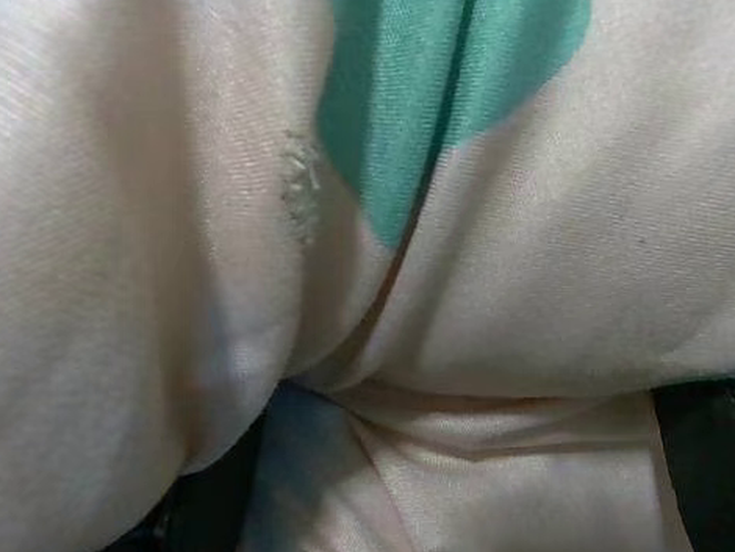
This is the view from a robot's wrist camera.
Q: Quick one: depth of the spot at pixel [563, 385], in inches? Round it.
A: 3
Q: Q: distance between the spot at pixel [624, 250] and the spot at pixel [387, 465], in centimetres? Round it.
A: 6
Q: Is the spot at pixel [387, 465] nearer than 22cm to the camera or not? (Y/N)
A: Y
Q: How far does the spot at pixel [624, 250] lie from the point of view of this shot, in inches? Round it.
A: 3
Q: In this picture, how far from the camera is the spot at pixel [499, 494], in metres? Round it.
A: 0.10
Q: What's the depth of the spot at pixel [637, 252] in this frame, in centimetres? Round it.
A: 7
